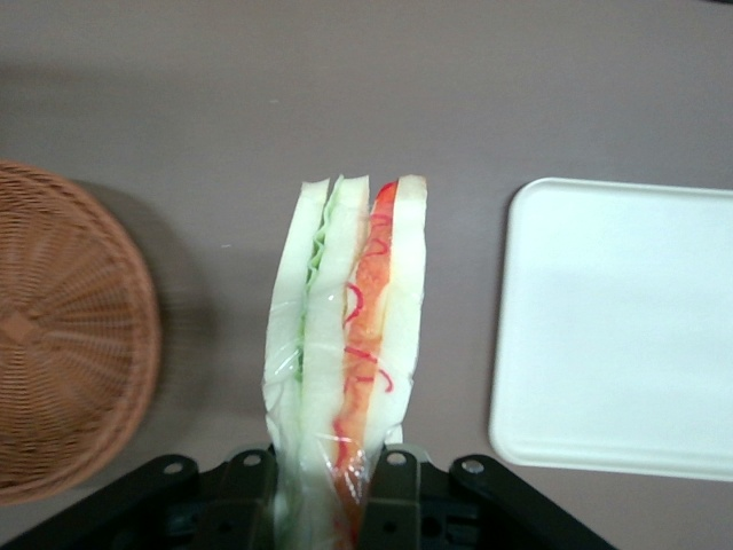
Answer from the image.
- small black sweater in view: nope
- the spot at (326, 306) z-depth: 14.4 cm
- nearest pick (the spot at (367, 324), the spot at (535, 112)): the spot at (367, 324)
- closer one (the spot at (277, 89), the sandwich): the sandwich
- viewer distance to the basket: 40.6 cm
